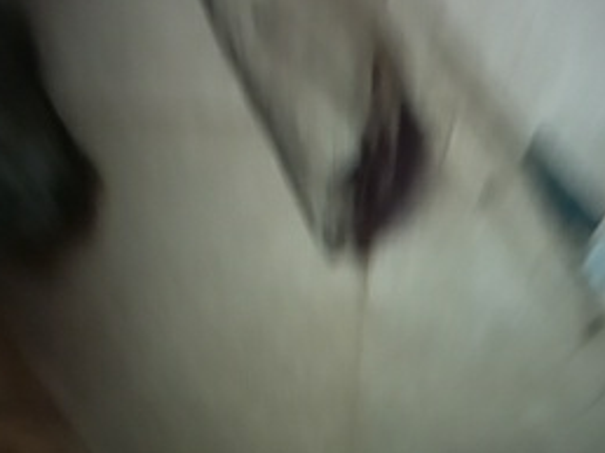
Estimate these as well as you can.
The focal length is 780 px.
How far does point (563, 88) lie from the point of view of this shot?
approx. 0.090 meters
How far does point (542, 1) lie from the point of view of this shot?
approx. 0.090 meters
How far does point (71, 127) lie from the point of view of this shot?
approx. 0.122 meters
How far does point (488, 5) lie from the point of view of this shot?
approx. 0.093 meters
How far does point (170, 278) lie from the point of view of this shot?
approx. 0.117 meters
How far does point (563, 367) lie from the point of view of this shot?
approx. 0.092 meters
